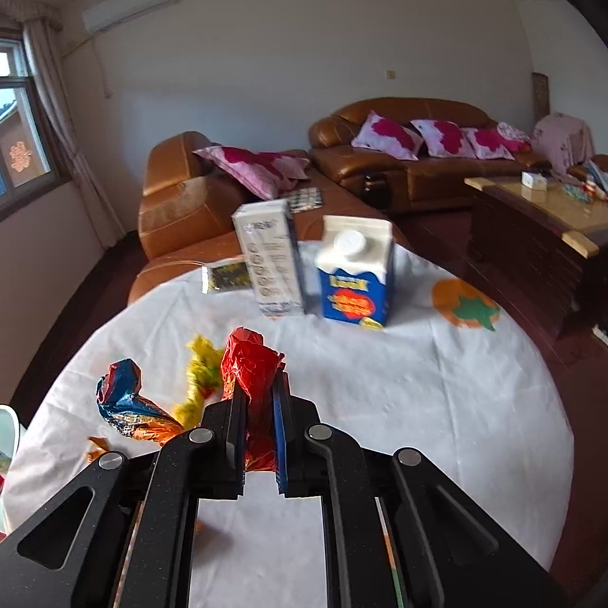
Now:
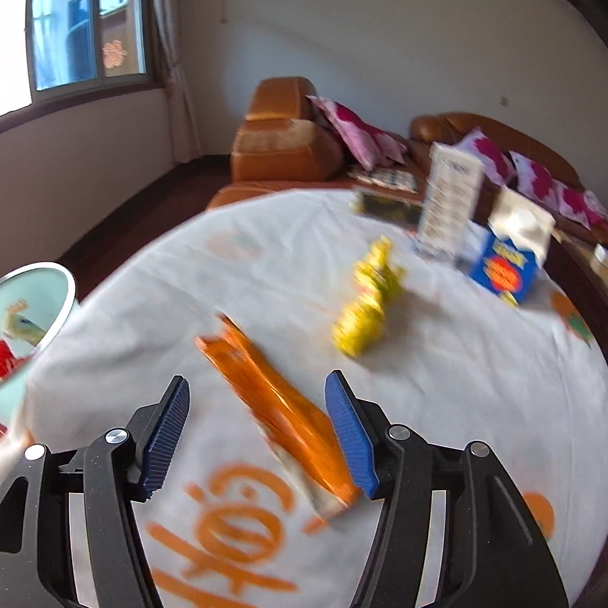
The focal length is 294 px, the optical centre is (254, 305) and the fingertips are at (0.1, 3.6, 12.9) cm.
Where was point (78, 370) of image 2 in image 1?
[25, 489]
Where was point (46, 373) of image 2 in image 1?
[9, 494]
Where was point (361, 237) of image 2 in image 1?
[209, 317]
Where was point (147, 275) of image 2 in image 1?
[54, 407]
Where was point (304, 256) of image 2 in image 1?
[159, 357]
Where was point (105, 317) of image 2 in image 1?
[34, 447]
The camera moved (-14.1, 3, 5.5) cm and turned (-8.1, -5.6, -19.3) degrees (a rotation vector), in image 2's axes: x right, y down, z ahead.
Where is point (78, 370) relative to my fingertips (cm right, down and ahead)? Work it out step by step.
Match in image 1: (25, 489)
Lens distortion: too large to triangulate
Depth ≈ 18.2 cm
Right of the camera ≈ -12.7 cm
Down from the camera ≈ 4.7 cm
Offset = (right, down, depth) − fingertips = (-12.7, 4.7, 18.2) − (0.1, 3.6, 12.9) = (-12.8, 1.1, 5.3) cm
Would the fingertips close on that exact spot? no
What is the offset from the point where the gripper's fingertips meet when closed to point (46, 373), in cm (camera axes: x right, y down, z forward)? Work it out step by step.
Match in image 1: (9, 494)
Lens distortion: too large to triangulate
Depth ≈ 17.3 cm
Right of the camera ≈ -15.4 cm
Down from the camera ≈ 5.1 cm
Offset = (right, down, depth) − fingertips = (-15.4, 5.1, 17.3) − (0.1, 3.6, 12.9) = (-15.5, 1.5, 4.4) cm
Would the fingertips close on that exact spot? no
